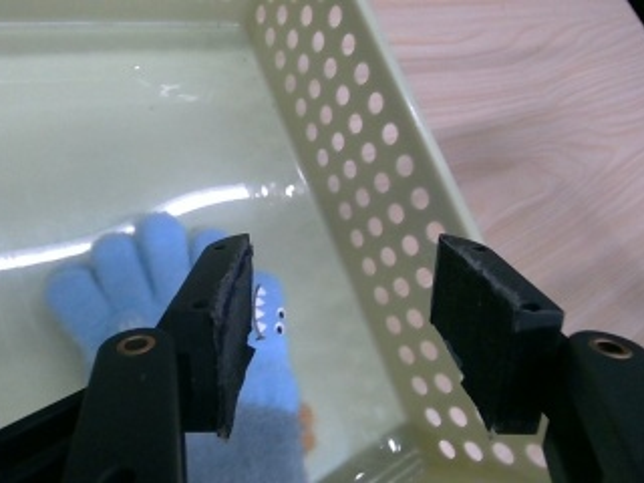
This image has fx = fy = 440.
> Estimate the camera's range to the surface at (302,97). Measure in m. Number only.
0.224
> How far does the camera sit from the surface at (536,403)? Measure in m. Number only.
0.073
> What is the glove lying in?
The glove is lying in a pale green plastic basket with holes in its side.
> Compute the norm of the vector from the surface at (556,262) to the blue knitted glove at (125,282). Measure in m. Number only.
0.284
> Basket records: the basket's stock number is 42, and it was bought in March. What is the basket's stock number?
The basket's stock number is 42.
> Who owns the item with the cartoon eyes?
The photo can't show that.
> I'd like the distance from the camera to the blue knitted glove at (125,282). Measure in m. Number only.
0.165
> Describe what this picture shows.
A robot gripper's two black jaws are above a pale green plastic basket holding a blue glove with a toothy cartoon face, with a light wood-grain surface beside it.
